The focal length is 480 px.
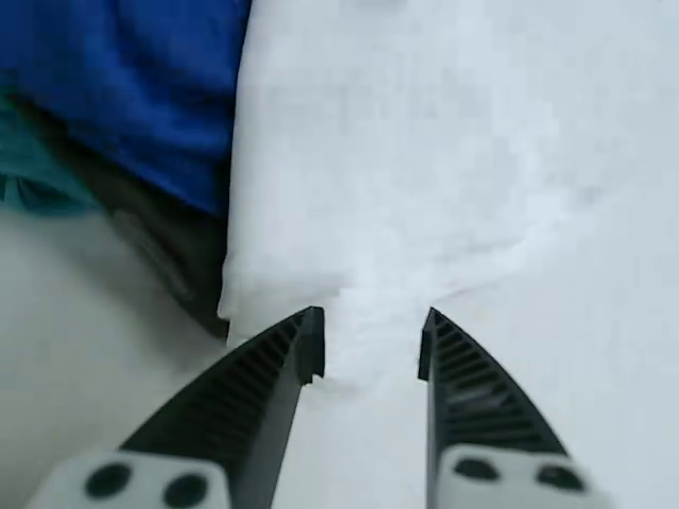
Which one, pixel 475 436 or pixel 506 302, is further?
pixel 506 302

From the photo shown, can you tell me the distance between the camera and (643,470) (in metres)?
0.221

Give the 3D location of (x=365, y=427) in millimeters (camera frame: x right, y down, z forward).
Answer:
(6, 70, 194)

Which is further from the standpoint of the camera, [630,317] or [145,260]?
[630,317]

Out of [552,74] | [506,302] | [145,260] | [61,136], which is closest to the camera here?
[61,136]

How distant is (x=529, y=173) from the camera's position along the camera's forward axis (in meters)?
0.261

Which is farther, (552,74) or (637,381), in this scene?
(552,74)

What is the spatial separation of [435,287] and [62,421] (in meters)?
0.157

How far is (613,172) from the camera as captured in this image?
27.8 cm

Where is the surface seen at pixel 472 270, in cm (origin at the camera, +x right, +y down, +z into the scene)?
(5.9, 0.8, 23.1)

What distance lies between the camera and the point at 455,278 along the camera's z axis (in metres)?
0.227

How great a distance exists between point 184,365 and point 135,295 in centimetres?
3.4

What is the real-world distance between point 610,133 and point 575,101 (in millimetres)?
28

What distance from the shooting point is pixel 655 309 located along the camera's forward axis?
0.833ft

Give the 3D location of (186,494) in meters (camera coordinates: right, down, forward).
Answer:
(-0.025, 0.036, 0.072)

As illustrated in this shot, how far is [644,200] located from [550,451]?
24.8 centimetres

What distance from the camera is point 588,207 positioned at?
264 mm

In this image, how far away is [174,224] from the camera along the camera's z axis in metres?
0.172

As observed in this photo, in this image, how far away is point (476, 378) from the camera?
0.331ft

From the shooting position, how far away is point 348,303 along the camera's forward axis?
20.2 cm

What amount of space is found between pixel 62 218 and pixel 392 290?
138mm

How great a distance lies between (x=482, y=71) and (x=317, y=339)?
207mm

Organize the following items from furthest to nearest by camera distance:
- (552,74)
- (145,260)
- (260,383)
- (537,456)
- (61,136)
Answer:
(552,74) → (145,260) → (61,136) → (260,383) → (537,456)
